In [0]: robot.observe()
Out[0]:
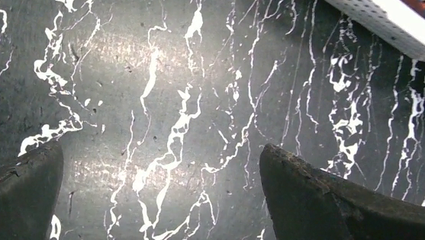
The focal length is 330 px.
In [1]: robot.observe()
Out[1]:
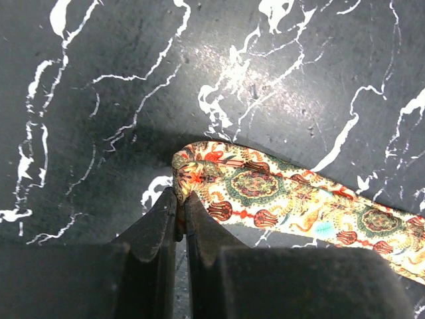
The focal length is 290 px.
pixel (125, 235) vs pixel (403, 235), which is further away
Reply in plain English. Between pixel (125, 235) and pixel (403, 235), the one lying at greater depth is pixel (403, 235).
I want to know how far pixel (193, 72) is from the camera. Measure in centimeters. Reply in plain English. Pixel (193, 72) appears at a camera distance of 18.1 cm.
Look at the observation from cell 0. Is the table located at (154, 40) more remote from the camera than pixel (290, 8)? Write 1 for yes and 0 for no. 0
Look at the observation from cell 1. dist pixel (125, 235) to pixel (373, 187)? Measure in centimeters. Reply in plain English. Pixel (373, 187) lies at a distance from pixel (125, 235) of about 20.4 cm.
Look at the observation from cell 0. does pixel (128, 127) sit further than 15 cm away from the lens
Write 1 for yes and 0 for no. 1
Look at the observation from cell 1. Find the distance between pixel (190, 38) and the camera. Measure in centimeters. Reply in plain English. Seen from the camera, pixel (190, 38) lies at a depth of 17.5 cm.
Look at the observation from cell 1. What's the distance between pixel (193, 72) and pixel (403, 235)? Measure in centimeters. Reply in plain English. Straight-line distance, pixel (193, 72) to pixel (403, 235): 21.0 cm.
